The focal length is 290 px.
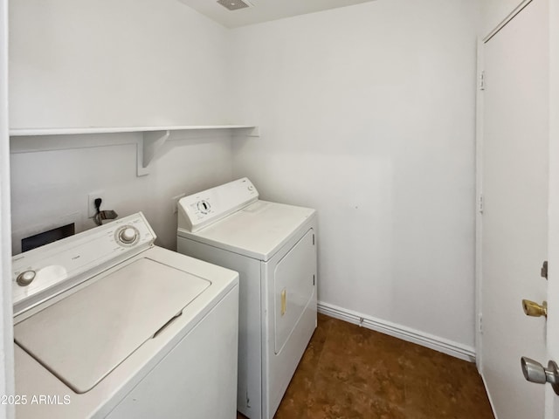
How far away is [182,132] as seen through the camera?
2014 millimetres

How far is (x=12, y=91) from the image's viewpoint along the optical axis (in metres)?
1.17

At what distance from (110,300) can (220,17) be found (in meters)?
2.10

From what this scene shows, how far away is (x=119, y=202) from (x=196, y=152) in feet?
2.37

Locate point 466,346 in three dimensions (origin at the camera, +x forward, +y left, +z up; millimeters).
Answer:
(1947, -1280, -934)

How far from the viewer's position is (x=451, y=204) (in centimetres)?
186

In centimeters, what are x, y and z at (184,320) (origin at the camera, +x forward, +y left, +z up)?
(99, 33, -39)

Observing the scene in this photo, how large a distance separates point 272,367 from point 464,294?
1.36m

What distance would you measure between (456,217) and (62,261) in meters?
2.16

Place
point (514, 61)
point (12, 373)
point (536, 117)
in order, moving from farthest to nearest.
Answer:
point (514, 61) > point (536, 117) > point (12, 373)

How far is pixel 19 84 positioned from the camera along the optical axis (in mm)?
1191

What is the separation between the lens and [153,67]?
176 centimetres

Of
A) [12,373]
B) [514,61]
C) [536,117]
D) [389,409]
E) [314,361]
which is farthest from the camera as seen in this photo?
[314,361]

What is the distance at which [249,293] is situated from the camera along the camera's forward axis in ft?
4.77

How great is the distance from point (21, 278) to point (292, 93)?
1962 mm

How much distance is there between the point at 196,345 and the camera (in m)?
1.03

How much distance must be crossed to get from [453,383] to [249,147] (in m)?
2.23

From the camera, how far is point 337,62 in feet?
6.68

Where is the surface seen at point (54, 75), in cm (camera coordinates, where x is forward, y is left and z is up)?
(130, 103, 61)

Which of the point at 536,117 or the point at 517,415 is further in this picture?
the point at 517,415

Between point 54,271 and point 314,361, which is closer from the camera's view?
point 54,271

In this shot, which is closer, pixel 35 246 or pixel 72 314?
pixel 72 314

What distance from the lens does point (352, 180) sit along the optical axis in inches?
84.0
